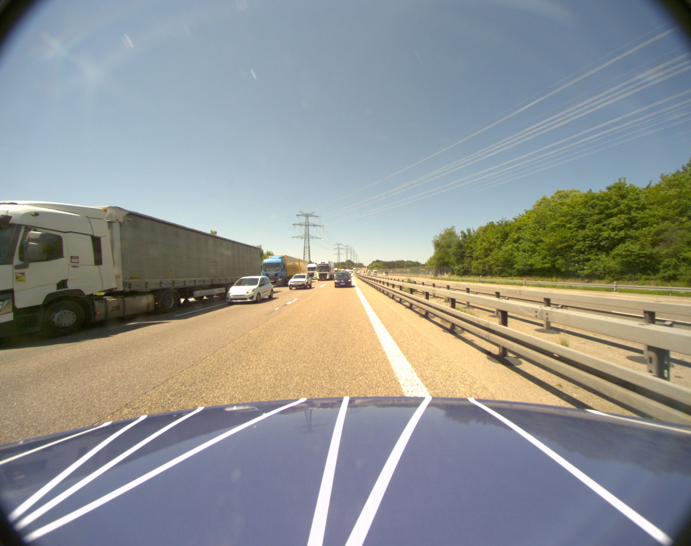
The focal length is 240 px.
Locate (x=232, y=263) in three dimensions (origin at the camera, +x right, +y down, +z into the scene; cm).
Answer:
(-771, -85, 1634)

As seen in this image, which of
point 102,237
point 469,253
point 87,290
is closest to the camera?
point 87,290

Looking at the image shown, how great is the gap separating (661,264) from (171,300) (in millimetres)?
41223

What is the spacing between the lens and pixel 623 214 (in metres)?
31.7

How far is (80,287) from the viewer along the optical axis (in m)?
7.09

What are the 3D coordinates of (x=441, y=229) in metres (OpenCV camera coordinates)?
(27.55, -13.24, 70.42)

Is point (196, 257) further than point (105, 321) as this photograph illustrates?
Yes

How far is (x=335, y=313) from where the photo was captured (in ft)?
33.1

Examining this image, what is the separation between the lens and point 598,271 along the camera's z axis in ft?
97.0

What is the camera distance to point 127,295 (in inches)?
335

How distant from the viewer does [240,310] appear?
11.4 metres

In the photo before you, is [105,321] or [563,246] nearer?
[105,321]

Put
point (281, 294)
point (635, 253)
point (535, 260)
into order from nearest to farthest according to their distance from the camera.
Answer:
1. point (281, 294)
2. point (635, 253)
3. point (535, 260)

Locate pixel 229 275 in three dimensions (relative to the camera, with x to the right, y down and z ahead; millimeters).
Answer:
(-7650, -30, 15804)

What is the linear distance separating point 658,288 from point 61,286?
125 ft

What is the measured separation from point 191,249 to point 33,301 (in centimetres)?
637

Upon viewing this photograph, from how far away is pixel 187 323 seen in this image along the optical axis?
871cm

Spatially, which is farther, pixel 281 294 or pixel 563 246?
pixel 563 246

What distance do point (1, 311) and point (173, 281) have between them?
527cm

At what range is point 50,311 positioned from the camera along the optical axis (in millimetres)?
6400

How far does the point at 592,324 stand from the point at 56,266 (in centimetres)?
1312

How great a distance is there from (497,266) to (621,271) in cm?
1918

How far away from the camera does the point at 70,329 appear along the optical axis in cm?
679
